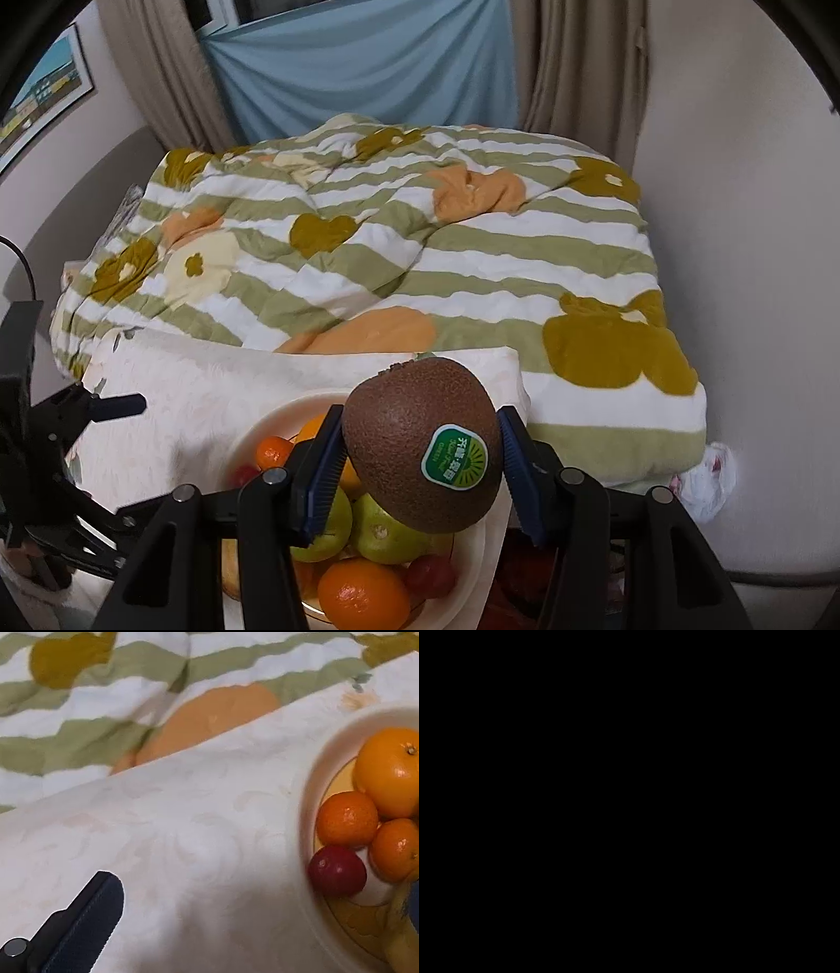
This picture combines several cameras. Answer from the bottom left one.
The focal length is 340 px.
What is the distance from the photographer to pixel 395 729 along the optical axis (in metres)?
0.175

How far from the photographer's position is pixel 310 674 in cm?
42.8

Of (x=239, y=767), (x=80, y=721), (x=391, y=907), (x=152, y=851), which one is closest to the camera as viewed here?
(x=391, y=907)

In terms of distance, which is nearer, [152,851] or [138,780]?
[152,851]

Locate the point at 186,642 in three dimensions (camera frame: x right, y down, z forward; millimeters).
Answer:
(-47, -271, 534)

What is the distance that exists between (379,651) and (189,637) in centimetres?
32.8

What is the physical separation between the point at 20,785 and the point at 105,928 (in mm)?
410

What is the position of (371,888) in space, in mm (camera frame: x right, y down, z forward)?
(95, 53, 181)

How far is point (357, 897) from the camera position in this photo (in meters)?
0.181

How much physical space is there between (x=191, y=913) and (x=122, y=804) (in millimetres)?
85

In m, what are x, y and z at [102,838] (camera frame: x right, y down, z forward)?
(-0.071, 0.024, 0.214)

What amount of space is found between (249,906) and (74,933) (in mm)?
127

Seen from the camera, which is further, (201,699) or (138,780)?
(201,699)

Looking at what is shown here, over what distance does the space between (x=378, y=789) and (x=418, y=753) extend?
0.031 metres

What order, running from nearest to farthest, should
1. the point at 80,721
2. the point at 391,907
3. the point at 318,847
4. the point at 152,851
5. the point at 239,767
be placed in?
1. the point at 391,907
2. the point at 318,847
3. the point at 152,851
4. the point at 239,767
5. the point at 80,721

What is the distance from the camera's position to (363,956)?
0.155 metres

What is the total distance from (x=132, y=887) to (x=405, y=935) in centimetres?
15.4

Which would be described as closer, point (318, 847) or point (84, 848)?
point (318, 847)

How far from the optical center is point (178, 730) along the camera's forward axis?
1.401ft

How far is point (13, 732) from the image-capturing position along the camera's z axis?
486mm

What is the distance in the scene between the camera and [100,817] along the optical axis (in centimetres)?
22.0

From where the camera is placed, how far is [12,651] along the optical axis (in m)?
0.514

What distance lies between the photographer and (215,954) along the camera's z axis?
0.596ft
